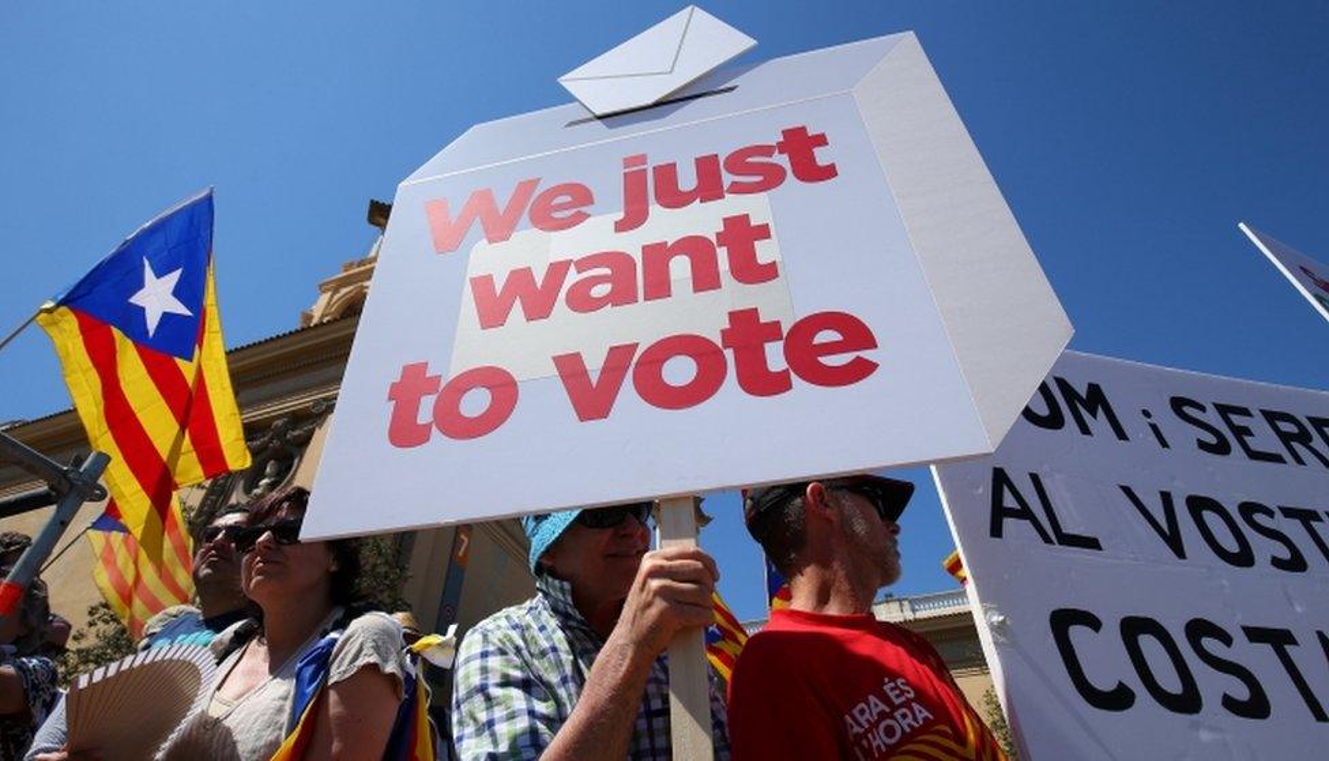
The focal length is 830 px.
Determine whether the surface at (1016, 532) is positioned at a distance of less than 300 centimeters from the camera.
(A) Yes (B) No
A
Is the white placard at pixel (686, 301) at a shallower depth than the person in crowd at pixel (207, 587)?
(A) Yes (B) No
A
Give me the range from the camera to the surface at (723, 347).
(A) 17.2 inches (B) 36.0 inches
B
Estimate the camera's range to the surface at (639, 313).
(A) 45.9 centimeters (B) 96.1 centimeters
B
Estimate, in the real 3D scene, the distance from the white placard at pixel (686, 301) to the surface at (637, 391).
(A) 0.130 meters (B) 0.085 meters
A
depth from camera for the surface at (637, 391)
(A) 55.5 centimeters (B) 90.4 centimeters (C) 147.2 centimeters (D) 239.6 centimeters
B
